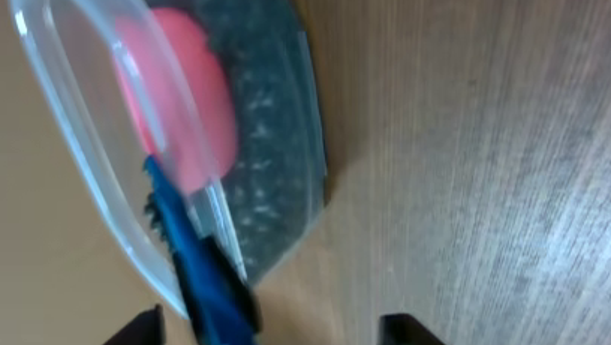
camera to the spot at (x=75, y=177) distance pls 0.541 m, roughly.
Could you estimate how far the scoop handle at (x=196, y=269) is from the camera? Roughly 0.106 m from the viewpoint.
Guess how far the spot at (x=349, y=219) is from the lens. 0.224 m from the camera.
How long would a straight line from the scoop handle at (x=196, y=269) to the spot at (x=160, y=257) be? I get 0.155 m.
